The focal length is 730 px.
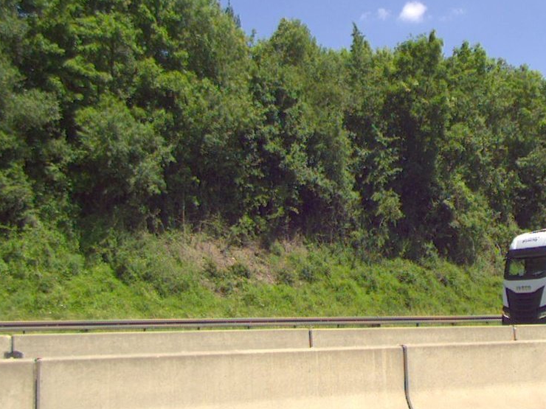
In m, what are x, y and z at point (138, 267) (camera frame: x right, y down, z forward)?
(-6.04, 2.78, 33.41)

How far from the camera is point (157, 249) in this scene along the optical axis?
34.1 m

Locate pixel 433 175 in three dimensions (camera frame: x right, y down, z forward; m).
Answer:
(9.35, -1.66, 41.94)

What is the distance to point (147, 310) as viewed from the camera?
30.0 meters

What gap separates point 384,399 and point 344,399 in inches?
17.9

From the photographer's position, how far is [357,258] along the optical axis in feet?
132

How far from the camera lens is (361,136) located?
4453 centimetres

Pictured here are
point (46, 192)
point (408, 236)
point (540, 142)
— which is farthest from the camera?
point (540, 142)

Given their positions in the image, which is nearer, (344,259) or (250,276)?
(250,276)

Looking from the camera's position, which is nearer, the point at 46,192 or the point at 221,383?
the point at 221,383

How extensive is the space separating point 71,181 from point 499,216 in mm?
27900

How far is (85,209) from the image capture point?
35758 millimetres

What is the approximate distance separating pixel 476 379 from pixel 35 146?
3152 centimetres

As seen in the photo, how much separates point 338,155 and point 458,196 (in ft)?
27.8

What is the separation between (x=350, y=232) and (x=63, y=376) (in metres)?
36.0

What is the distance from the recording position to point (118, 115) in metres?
35.3

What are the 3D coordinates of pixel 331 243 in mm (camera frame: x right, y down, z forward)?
(3360, 2110, 40787)

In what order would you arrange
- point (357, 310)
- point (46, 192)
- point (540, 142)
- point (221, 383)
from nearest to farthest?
point (221, 383)
point (357, 310)
point (46, 192)
point (540, 142)

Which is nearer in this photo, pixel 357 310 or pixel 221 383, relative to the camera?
pixel 221 383

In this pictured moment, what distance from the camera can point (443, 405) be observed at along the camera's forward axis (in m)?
7.18

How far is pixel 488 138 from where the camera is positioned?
46.7 m

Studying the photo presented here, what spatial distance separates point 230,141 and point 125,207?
8.08 metres

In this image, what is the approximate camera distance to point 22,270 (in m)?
30.8
